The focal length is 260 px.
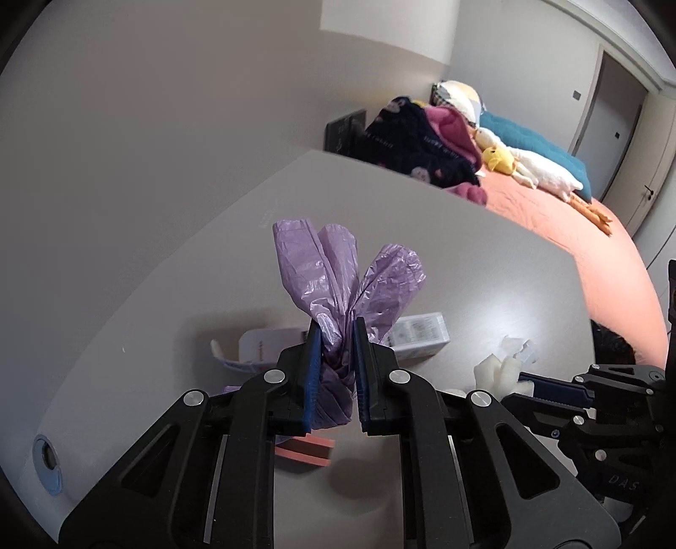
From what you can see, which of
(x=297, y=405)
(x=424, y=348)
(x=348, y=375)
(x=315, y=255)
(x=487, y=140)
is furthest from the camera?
(x=487, y=140)

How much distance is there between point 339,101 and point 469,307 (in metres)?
0.423

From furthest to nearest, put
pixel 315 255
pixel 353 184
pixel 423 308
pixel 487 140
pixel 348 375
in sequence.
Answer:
pixel 487 140 > pixel 353 184 > pixel 423 308 > pixel 315 255 > pixel 348 375

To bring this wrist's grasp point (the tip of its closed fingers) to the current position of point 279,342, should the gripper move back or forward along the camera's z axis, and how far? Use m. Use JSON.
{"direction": "forward", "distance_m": 0.032}

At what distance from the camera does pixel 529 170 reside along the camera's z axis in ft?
3.693

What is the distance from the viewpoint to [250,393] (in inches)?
2.71

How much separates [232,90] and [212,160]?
0.081m

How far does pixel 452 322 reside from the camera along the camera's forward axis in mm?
215

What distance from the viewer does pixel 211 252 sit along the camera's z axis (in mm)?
246

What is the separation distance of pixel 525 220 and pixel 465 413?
1.126 m

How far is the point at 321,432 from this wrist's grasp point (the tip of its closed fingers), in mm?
78

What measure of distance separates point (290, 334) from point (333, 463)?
94 millimetres

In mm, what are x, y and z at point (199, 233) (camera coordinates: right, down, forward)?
(-158, -40, 262)

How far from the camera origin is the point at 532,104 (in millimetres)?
1670

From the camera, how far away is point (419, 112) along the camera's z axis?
0.446 m

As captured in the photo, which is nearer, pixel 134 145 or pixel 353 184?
pixel 134 145

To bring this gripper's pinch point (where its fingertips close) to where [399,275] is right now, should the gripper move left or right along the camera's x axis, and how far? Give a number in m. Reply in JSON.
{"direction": "right", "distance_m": 0.032}

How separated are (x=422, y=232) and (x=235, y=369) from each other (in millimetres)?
244

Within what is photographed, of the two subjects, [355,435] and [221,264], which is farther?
[221,264]

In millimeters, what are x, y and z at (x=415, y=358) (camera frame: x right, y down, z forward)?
(60, 71, 191)

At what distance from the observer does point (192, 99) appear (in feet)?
0.571

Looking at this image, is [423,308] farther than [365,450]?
Yes

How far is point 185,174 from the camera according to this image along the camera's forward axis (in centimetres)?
21.4

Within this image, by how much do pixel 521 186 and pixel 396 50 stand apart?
99.8cm

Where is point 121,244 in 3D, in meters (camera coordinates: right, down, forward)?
(-0.195, -0.022, 0.172)

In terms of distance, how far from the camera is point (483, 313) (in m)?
0.225

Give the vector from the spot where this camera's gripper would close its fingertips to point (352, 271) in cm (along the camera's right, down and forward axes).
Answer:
(0.7, -3.3, 0.6)
